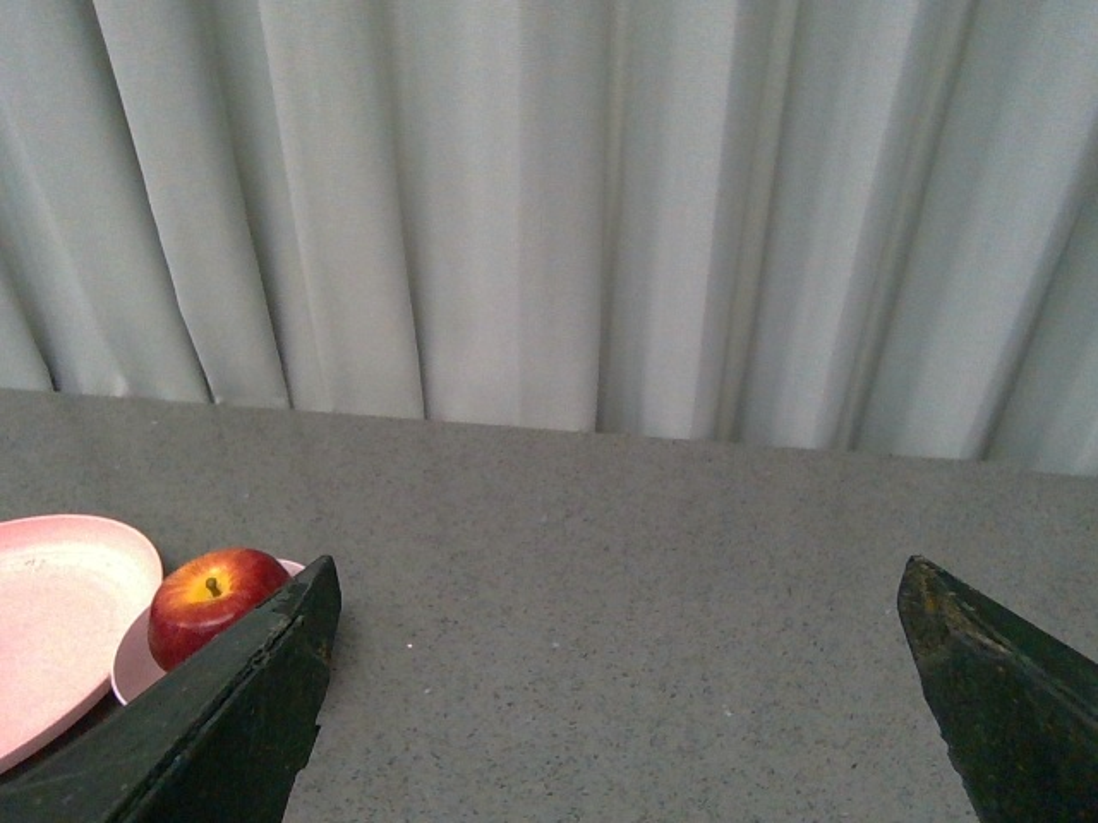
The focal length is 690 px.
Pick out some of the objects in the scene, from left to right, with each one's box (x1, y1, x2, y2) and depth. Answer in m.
1. white curtain: [0, 0, 1098, 473], 0.555 m
2. pink plate: [0, 514, 163, 773], 0.487 m
3. red apple: [148, 547, 290, 670], 0.379 m

